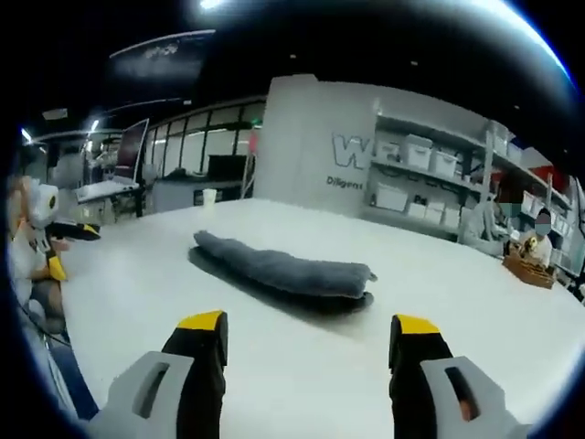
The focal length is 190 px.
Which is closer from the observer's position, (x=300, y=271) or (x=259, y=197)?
(x=300, y=271)

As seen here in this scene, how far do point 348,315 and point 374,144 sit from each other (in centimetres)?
222.7

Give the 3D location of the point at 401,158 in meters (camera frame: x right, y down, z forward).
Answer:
(1.122, -0.783, 1.907)

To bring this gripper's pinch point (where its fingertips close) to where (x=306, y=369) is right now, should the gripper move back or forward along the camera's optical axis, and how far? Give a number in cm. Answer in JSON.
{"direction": "forward", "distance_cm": 4.9}

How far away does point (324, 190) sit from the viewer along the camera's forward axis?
2.79 metres

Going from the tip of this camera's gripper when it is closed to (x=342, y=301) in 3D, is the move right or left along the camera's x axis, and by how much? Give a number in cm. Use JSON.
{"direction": "right", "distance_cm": 5.7}

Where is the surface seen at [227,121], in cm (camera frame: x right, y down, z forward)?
(-164.6, -229.6, 350.0)

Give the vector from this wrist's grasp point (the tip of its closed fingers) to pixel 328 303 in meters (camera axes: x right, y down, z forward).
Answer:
(0.032, 0.074, 0.184)

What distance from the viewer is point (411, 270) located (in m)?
0.48

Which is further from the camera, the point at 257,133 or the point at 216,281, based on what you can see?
the point at 257,133

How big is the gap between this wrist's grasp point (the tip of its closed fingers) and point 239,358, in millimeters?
136

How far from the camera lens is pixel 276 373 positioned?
16.5 cm

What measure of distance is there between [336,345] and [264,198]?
2915 millimetres

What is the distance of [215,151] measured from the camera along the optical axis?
12.273 ft

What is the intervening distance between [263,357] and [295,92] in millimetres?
3198

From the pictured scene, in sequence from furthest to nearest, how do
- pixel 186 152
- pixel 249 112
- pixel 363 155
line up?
pixel 186 152 > pixel 249 112 > pixel 363 155

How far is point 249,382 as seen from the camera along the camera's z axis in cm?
14.6

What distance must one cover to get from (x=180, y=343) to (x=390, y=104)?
10.174ft

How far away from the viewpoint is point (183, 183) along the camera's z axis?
6.538 ft

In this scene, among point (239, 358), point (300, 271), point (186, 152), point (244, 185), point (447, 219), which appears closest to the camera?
point (239, 358)

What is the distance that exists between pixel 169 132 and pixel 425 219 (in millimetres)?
6316

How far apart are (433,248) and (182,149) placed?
5.44 m

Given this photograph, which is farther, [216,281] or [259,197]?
[259,197]

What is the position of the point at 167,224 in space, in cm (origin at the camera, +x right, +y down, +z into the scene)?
(-46.4, -1.0, 54.6)

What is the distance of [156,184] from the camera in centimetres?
208.3

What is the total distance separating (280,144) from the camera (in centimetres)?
273.6

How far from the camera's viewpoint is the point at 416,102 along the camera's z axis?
2.04 m
